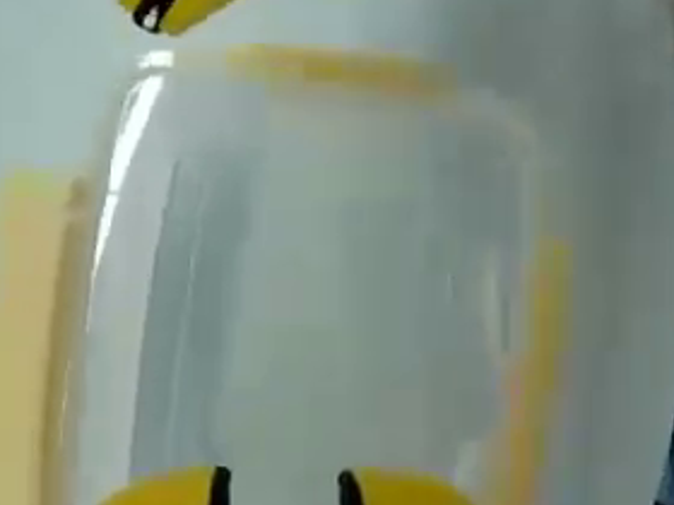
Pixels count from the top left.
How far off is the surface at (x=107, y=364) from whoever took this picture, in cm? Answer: In camera coordinates, the surface at (x=107, y=364) has a depth of 19.5cm.
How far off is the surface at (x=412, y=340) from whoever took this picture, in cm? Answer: In camera coordinates, the surface at (x=412, y=340) has a depth of 20.9cm.
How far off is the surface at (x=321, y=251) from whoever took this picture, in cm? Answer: In camera coordinates, the surface at (x=321, y=251) has a depth of 20.9cm.
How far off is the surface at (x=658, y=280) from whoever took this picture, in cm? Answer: In camera coordinates, the surface at (x=658, y=280) has a depth of 22.4cm.
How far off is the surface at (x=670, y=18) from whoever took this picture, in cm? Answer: In camera coordinates, the surface at (x=670, y=18) has a depth of 24.3cm.
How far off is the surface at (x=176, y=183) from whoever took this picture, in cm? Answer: In camera coordinates, the surface at (x=176, y=183) has a depth of 20.6cm.
